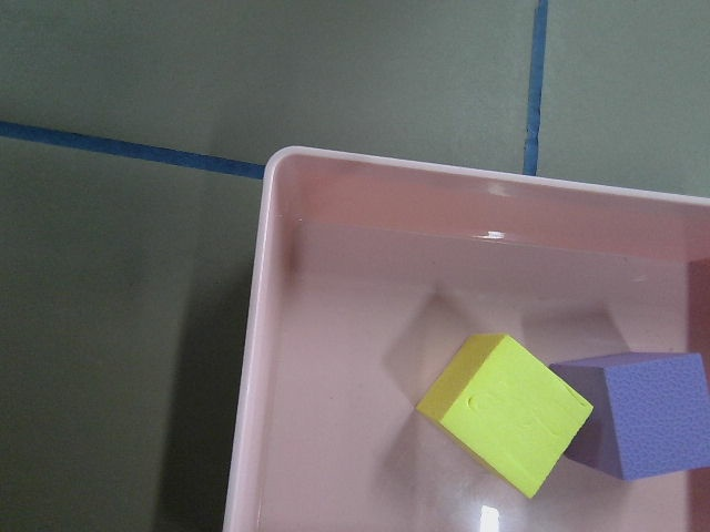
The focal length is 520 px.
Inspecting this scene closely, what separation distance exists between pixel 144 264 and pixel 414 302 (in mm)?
175

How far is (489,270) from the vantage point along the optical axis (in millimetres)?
350

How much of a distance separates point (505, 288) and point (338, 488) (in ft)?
0.55

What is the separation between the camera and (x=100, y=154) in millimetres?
335

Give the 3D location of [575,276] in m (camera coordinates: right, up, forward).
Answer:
(0.151, -0.005, 0.356)

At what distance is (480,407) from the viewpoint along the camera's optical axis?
27.5 cm

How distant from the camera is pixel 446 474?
1.074ft

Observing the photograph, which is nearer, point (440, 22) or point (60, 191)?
point (60, 191)

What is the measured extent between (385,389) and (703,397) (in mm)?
181

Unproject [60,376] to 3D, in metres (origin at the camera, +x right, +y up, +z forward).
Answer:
(-0.179, -0.065, 0.312)

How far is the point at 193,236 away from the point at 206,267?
22 millimetres

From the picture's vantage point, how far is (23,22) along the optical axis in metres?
0.34

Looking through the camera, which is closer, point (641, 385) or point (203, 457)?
point (641, 385)

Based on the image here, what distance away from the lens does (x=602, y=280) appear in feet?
1.17

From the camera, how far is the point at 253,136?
1.135 feet

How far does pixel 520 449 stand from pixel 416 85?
24.7 cm

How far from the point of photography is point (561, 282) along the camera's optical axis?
1.161ft

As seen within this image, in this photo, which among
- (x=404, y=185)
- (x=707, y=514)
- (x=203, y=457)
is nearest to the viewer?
(x=404, y=185)

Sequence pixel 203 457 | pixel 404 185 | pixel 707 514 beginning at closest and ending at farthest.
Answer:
1. pixel 404 185
2. pixel 203 457
3. pixel 707 514

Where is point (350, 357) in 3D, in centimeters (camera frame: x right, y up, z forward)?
(-0.4, -5.7, 33.2)

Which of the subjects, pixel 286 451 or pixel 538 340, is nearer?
pixel 286 451

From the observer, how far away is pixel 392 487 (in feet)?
1.06
